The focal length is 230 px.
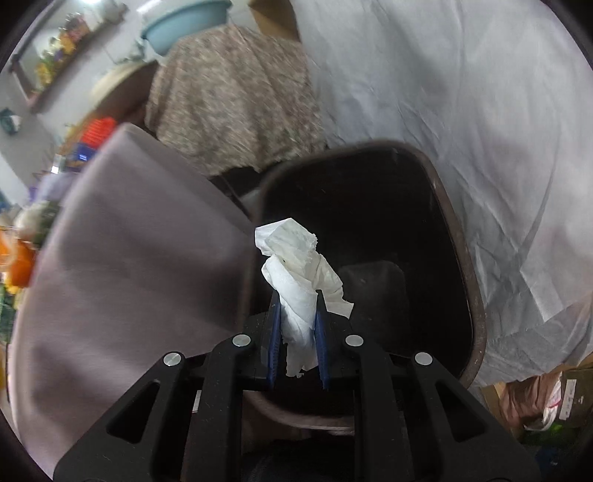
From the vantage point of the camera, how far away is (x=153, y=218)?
0.179 metres

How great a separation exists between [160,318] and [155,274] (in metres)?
0.038

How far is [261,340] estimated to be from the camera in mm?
83

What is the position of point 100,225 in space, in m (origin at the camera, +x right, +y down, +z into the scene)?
(-0.139, -0.010, 0.117)

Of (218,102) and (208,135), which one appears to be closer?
(218,102)

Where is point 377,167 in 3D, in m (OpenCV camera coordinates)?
(0.105, -0.094, 0.276)

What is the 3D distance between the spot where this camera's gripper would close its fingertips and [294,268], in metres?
0.020

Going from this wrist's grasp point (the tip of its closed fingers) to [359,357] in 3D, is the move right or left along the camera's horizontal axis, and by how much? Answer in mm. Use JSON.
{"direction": "right", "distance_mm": 20}

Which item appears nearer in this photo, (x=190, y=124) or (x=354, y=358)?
(x=354, y=358)

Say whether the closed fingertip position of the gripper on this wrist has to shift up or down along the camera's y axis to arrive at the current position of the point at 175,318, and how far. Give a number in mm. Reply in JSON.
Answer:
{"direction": "down", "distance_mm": 32}

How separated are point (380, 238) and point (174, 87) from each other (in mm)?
708

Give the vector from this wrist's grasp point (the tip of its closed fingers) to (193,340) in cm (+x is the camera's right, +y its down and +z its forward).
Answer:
(-9.4, 5.4, 4.7)

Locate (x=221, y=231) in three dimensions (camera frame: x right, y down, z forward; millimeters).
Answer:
(-95, -10, 274)

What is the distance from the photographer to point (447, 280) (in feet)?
0.613

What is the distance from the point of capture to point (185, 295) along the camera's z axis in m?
0.192

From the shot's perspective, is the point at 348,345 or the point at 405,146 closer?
the point at 348,345

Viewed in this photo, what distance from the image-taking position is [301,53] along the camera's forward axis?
0.588m

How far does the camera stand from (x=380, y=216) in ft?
1.133

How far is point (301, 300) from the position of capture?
11.8cm

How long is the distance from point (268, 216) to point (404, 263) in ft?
1.009

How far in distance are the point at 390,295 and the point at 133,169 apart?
0.474 meters

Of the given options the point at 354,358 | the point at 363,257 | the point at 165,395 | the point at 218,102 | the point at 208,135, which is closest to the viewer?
the point at 165,395

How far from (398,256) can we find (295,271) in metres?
0.369

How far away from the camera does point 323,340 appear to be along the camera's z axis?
0.274 feet

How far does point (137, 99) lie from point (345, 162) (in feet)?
2.269

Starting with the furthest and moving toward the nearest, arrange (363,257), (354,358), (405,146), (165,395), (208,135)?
(208,135) > (363,257) > (405,146) > (354,358) > (165,395)

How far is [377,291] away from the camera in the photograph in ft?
1.481
